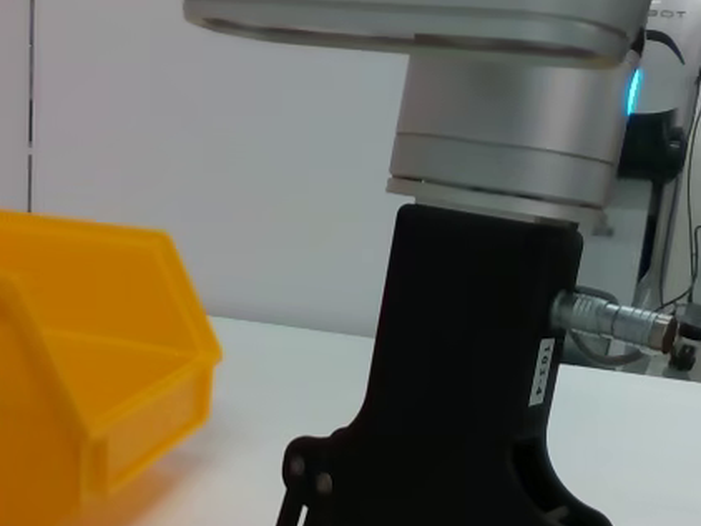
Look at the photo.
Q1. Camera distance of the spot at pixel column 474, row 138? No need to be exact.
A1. 20 centimetres

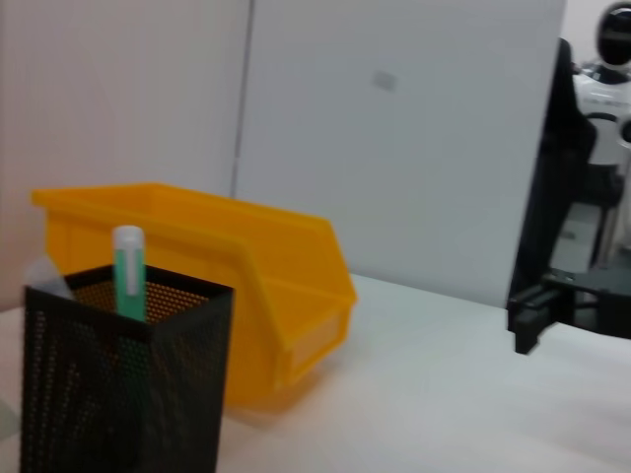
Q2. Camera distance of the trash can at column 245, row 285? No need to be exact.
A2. 38 centimetres

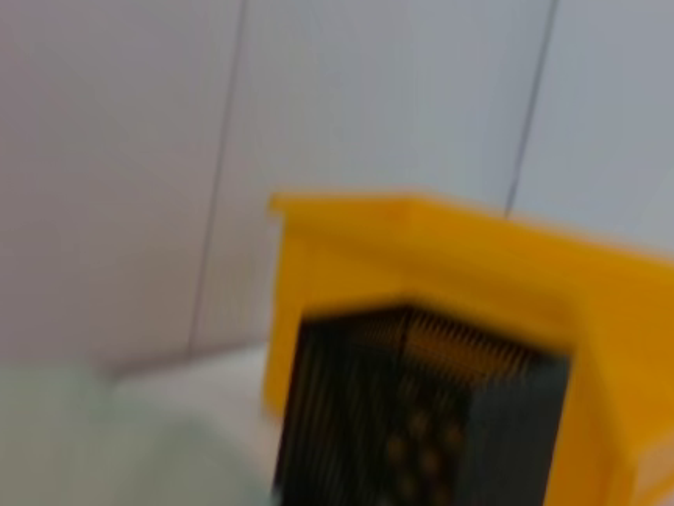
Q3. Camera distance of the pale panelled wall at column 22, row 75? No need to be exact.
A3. 46 centimetres

